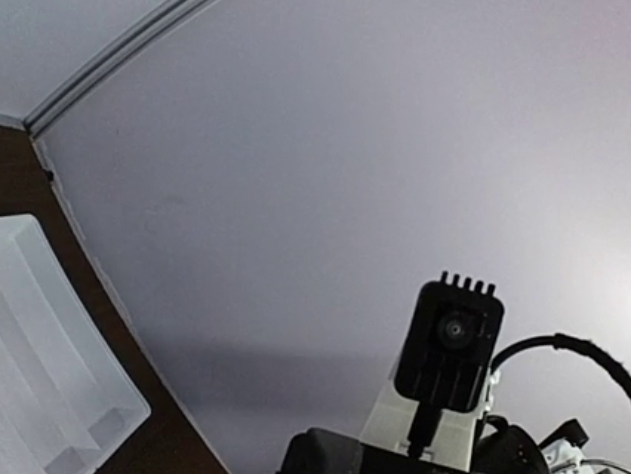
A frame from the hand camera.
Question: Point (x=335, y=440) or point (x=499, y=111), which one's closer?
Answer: point (x=335, y=440)

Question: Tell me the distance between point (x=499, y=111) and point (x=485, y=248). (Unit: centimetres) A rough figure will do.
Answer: 19 centimeters

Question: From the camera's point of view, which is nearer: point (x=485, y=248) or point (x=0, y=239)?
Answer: point (x=0, y=239)

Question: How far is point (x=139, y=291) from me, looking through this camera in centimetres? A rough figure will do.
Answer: 73 centimeters

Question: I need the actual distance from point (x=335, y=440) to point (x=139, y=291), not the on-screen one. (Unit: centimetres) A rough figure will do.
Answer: 62 centimeters

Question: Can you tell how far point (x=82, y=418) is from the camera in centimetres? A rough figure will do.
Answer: 47 centimeters

